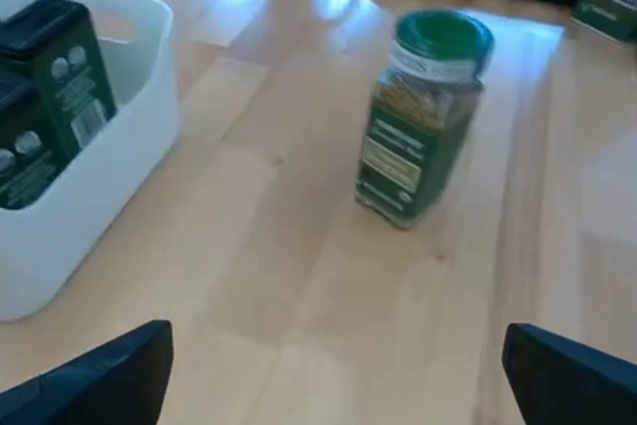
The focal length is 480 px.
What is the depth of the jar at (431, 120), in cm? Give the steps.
True size ≈ 4.9 cm
Endpoints: (372, 101), (466, 131)
Size in pixels = √((466 − 372)² + (131 − 101)²) = 99 px
Distance = focal length × true size / size in pixels = 480 × 4.9 / 99 = 23.8 cm
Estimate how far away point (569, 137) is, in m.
0.336
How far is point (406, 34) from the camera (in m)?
0.212
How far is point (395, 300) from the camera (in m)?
0.254
